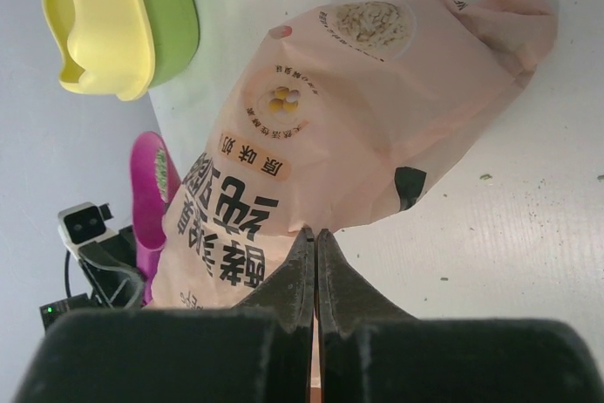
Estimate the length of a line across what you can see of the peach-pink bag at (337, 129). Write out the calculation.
True size ≈ 9.3 cm
Edges: (281, 26), (385, 216)
Apparent size = √((385 − 281)² + (216 − 26)²) = 217 px
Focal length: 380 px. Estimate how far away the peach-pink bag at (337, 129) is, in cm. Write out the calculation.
Distance = focal length × true size ÷ apparent size = 380 × 9.3 ÷ 217 = 16.3 cm
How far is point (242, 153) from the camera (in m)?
0.157
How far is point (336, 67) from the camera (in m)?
0.156
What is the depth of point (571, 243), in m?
0.215
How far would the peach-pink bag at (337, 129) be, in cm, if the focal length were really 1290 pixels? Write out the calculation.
Distance = focal length × true size ÷ apparent size = 1290 × 9.3 ÷ 217 = 55.3 cm
